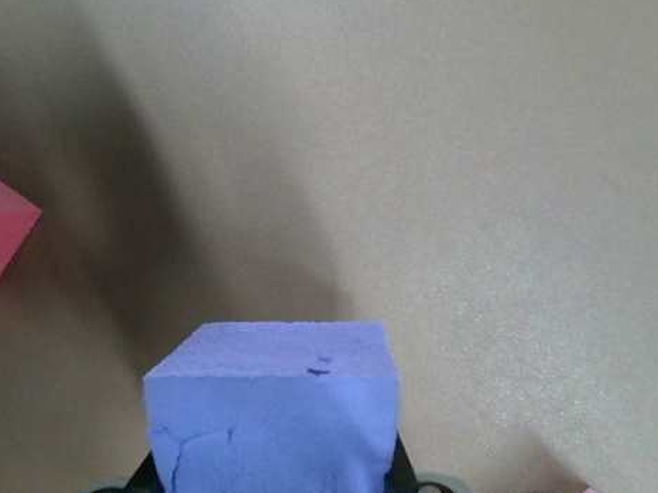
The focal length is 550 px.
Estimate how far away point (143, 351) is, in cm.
21.4
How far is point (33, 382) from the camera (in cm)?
21.7
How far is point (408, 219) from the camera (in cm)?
20.7
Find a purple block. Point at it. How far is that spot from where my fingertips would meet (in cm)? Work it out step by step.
Where the fingertips would meet: at (282, 442), depth ≈ 16.4 cm
Purple block: at (273, 414), depth ≈ 11.9 cm
Ahead = object depth - fingertip depth = 11.9 - 16.4 = -4.5 cm
Right of the fingertips ≈ 0.1 cm
Down from the fingertips ≈ -2.2 cm
Total distance = √(ahead² + right² + down²) = √((-4.5)² + 0.1² + (-2.2)²) = 5.0 cm
